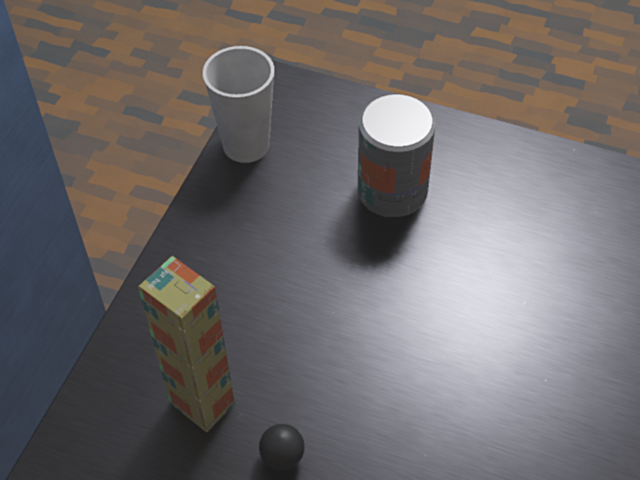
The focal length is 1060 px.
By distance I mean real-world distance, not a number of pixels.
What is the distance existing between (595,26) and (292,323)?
1.795 meters

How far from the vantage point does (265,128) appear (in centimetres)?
110.4

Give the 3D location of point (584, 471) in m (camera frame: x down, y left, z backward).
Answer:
(0.202, -0.230, -0.921)

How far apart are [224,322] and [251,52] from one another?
0.279 m

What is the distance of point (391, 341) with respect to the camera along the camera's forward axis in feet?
3.285

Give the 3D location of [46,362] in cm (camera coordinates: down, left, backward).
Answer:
(20.4, 45.6, -176.4)

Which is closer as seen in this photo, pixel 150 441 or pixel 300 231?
pixel 150 441

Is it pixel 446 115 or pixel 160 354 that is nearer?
pixel 160 354

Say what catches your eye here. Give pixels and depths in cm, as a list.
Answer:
- box (188, 342): 82.4 cm
- cup (242, 111): 105.9 cm

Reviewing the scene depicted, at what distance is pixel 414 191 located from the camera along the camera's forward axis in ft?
3.473

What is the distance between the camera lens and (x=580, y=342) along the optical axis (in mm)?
998

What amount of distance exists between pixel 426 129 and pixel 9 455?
105.1cm

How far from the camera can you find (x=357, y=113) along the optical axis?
3.857ft

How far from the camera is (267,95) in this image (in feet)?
3.484

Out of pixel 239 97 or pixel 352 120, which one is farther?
pixel 352 120

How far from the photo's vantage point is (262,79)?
1098 mm

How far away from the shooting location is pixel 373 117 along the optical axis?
102.3cm

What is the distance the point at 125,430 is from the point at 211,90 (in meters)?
0.341
